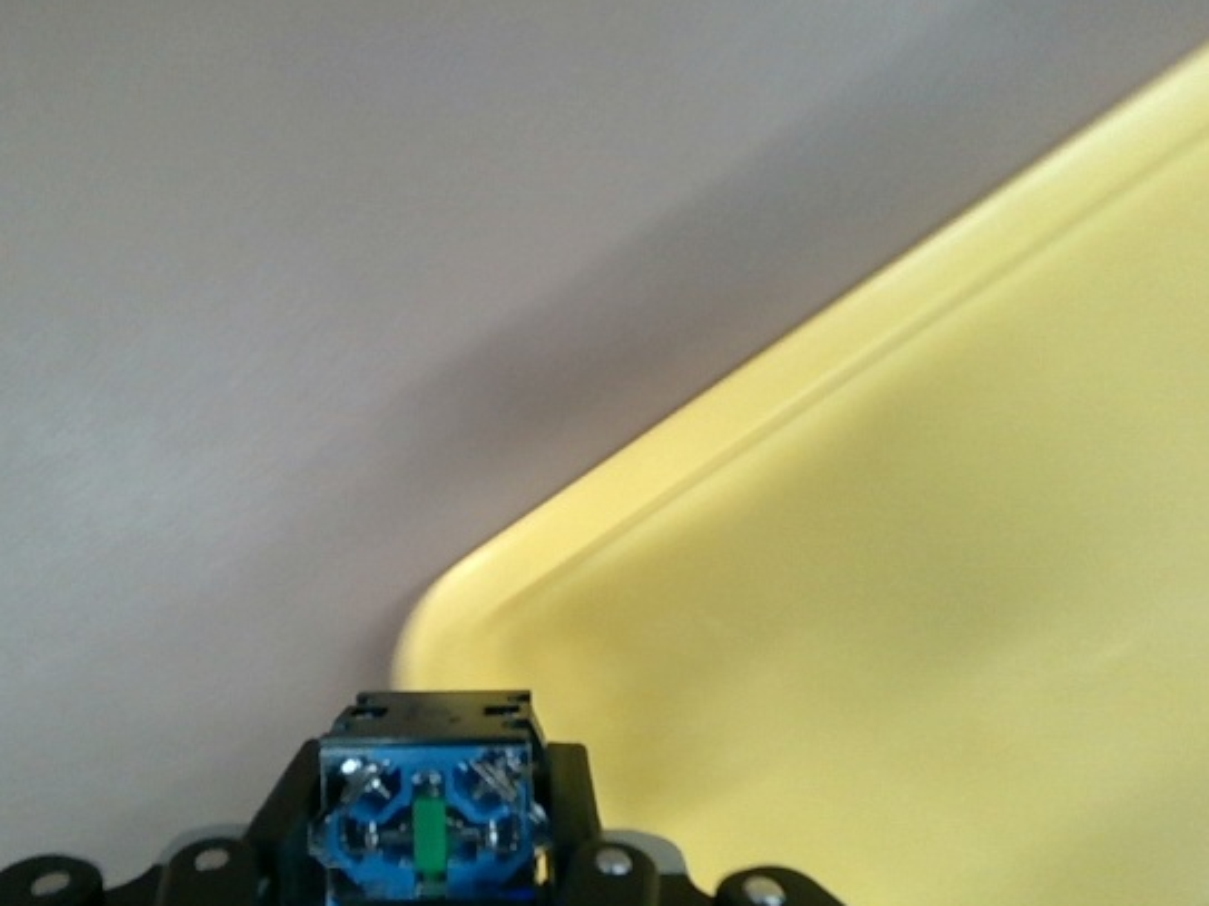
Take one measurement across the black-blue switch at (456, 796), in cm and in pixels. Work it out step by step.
Physical span ~ 3.2 cm
Edges: (323, 804), (532, 792)
Span in the image = sqrt((532 - 323)**2 + (804 - 792)**2) = 209 px
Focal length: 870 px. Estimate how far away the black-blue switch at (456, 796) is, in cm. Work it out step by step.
Distance from the camera = focal length * physical span / span in the image = 870 * 3.2 / 209 = 13.3 cm
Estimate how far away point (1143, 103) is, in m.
0.195
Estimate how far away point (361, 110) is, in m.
0.220
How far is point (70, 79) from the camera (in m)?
0.217
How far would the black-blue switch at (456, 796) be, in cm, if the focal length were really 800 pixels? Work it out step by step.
Distance from the camera = focal length * physical span / span in the image = 800 * 3.2 / 209 = 12.2 cm
